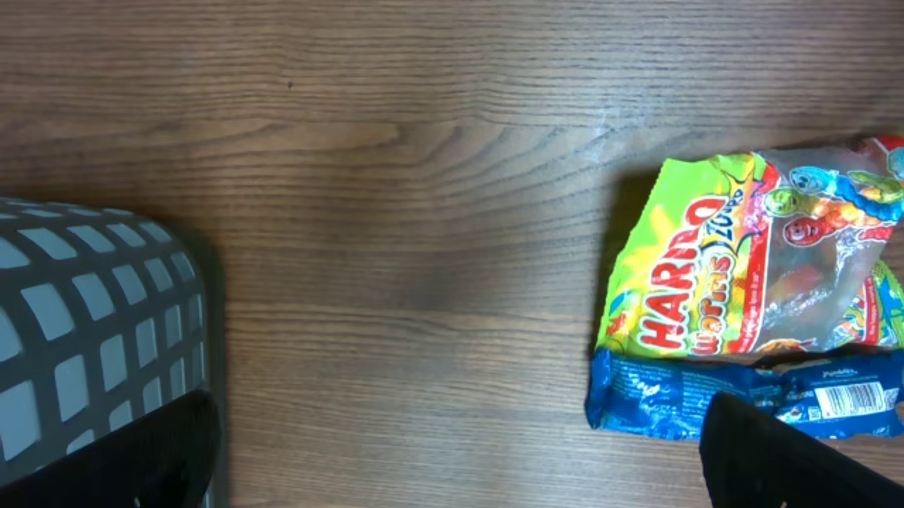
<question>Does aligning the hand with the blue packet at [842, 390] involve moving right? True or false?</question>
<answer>True.</answer>
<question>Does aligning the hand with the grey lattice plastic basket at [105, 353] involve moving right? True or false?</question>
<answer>False.</answer>
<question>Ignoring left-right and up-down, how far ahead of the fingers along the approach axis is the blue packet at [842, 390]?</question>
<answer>13.1cm.</answer>
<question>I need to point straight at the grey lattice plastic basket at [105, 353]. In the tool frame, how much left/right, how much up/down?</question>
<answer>Left 14.9cm and down 5.2cm.</answer>
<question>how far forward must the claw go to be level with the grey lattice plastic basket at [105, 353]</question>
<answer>8.6cm.</answer>
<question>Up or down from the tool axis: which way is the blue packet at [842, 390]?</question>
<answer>Down.</answer>
